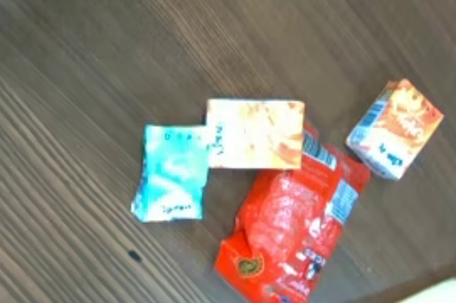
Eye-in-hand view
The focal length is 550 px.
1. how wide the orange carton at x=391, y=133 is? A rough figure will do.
0.08 metres
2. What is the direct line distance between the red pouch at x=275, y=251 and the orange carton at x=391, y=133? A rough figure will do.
0.15 metres
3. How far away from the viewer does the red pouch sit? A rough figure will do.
0.43 metres
